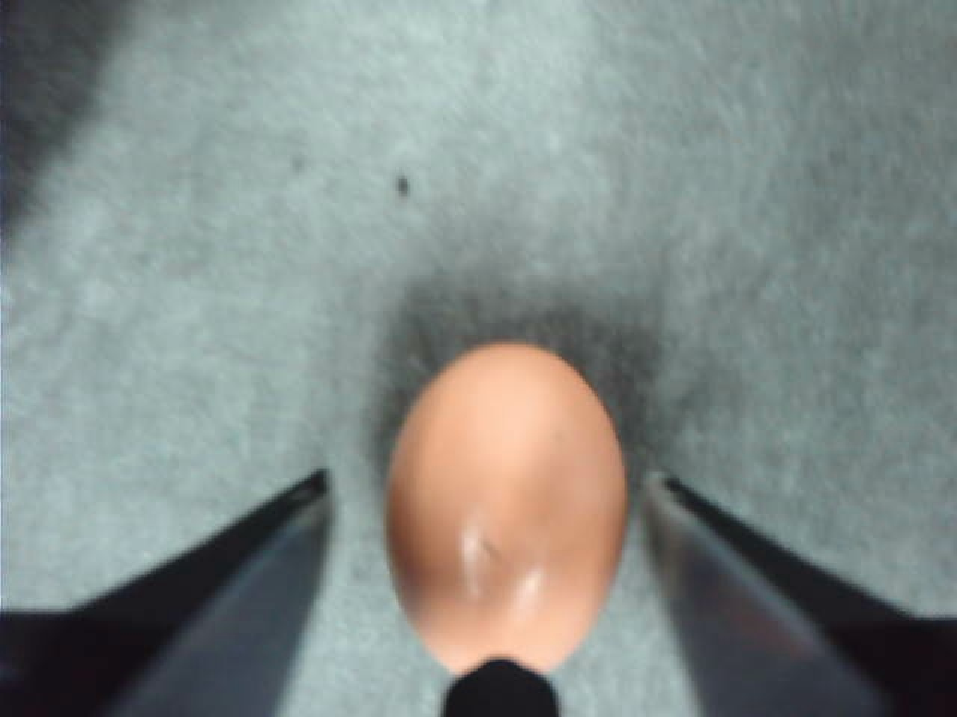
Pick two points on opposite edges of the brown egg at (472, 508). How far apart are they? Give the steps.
Real span ≈ 4.1 cm
Opposite edges: (388, 508), (625, 508)
Apparent span = 625 - 388 = 237 px
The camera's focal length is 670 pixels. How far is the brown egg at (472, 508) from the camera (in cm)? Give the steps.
Depth = focal length · real span / apparent span = 670 · 4.1 / 237 = 11.6 cm
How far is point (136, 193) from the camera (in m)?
0.155
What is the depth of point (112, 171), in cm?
15.6
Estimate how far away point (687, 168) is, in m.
0.140
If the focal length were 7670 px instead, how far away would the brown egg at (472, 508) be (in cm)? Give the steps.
Depth = focal length · real span / apparent span = 7670 · 4.1 / 237 = 132.7 cm
